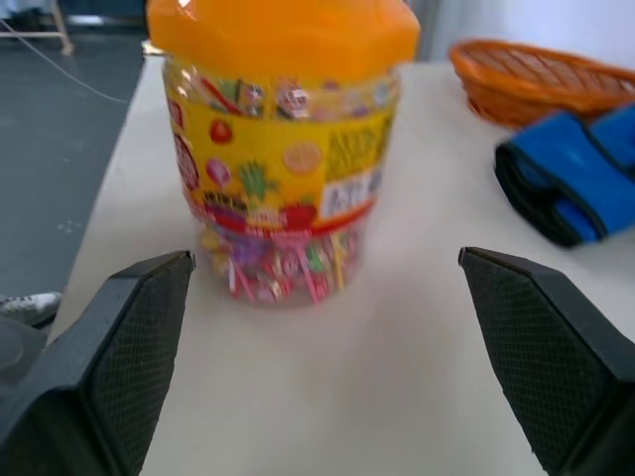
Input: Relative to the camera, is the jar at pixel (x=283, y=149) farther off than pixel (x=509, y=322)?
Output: Yes.
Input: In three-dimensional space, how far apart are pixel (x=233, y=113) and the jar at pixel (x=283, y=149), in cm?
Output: 2.8
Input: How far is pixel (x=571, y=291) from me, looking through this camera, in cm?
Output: 7.1
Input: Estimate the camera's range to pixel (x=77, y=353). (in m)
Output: 0.058
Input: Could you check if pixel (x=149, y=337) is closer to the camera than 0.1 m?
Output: Yes.
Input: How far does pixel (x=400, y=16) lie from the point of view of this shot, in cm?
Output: 17.4
